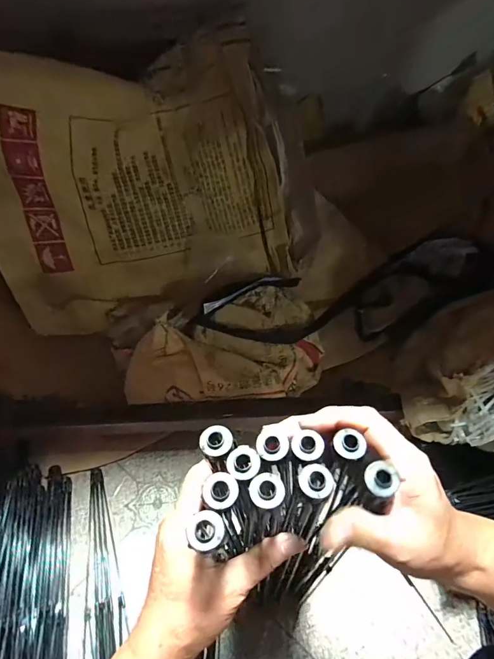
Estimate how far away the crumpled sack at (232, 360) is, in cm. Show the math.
Endpoints: (128, 361), (322, 350)
Actual size ≈ 35.0 cm
Size in pixels = √((322 - 128)² + (361 - 350)²) = 194 px
Focal length ≈ 380 px
Depth = focal length · actual size / size in pixels = 380 · 35.0 / 194 = 68.6 cm
